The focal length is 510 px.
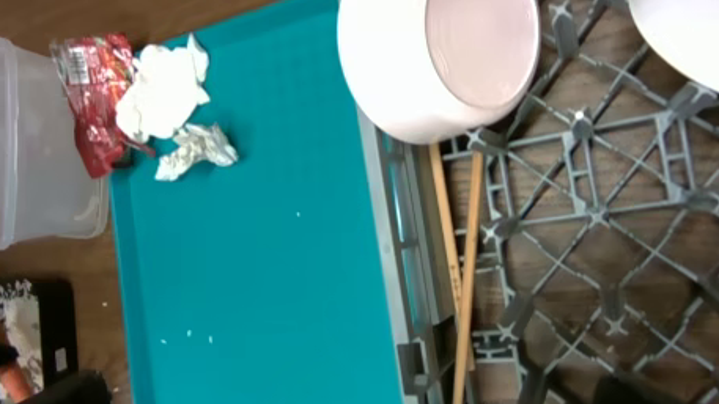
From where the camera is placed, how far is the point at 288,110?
1.398 feet

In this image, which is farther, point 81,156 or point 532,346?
point 81,156

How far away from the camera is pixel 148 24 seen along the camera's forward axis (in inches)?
19.57

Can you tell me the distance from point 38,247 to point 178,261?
21.7 centimetres

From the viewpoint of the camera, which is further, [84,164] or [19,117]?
[84,164]

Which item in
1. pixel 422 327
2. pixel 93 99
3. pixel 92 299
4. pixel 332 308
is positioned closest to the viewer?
pixel 422 327

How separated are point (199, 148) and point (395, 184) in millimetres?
226

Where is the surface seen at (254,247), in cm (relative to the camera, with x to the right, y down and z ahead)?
(-9.2, 4.0, 44.3)

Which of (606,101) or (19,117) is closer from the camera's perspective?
(606,101)

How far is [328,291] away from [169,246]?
17.7cm

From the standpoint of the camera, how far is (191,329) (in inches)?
18.77

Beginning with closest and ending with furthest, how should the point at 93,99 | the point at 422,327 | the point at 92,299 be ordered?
the point at 422,327 < the point at 93,99 < the point at 92,299

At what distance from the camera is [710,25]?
0.728 ft

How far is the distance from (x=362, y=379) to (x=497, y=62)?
10.26 inches

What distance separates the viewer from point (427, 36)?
0.24 metres

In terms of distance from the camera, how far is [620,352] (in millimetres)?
320

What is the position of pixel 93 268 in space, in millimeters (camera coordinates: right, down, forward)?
(-284, 71, 537)

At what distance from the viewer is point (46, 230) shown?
482mm

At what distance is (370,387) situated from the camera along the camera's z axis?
39.7cm

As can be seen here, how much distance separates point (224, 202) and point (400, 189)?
21.2 centimetres

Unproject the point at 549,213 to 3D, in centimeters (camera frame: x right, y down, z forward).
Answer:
(12.5, 0.7, 33.6)

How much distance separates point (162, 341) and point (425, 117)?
36.7 centimetres

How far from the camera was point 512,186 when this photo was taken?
1.134 ft
